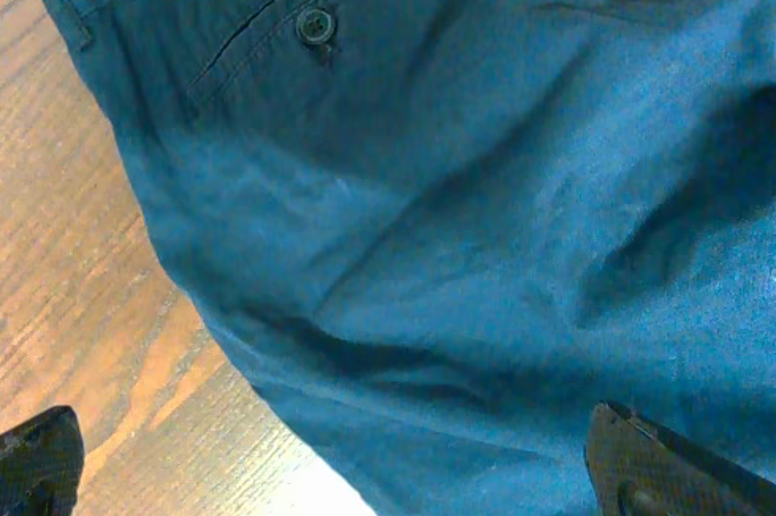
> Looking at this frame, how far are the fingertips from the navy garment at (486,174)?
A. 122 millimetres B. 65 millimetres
A. 122 millimetres
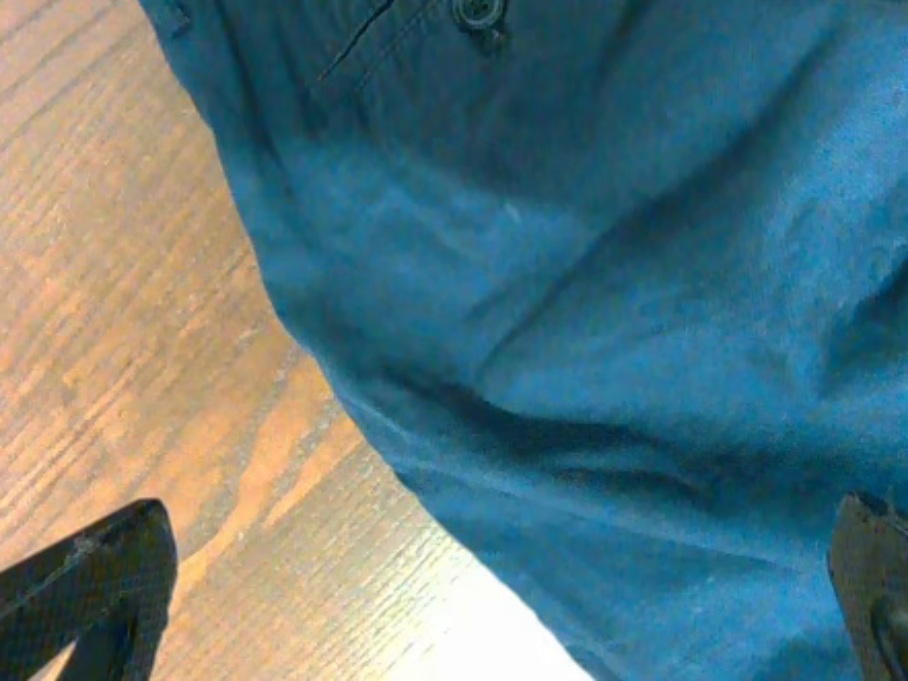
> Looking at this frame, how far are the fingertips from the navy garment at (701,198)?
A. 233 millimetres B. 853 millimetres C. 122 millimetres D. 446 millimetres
C. 122 millimetres
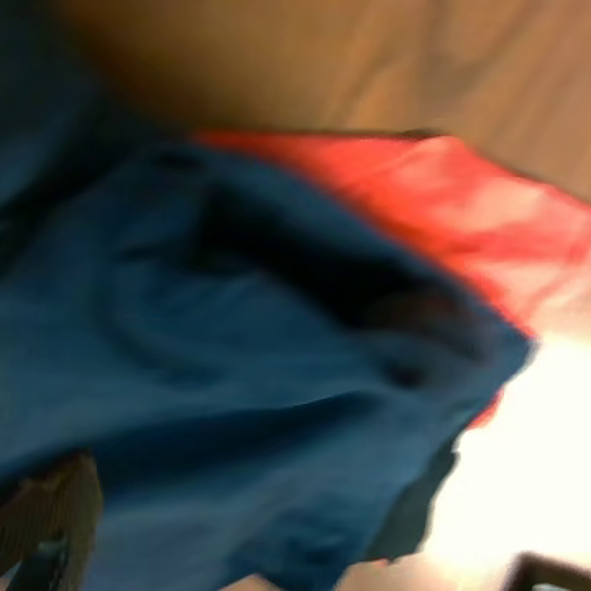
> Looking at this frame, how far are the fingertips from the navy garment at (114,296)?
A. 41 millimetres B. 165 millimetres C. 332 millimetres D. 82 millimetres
B. 165 millimetres
